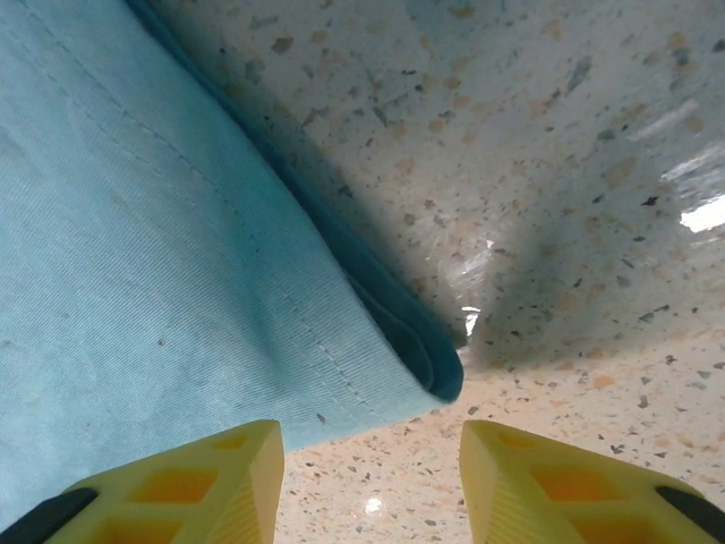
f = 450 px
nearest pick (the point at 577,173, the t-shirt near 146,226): The point at 577,173
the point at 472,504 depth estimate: 8.4 centimetres
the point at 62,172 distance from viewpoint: 9.2 centimetres
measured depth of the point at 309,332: 9.4 centimetres
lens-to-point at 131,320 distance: 11.1 centimetres
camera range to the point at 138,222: 9.3 centimetres
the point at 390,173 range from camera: 7.8 centimetres
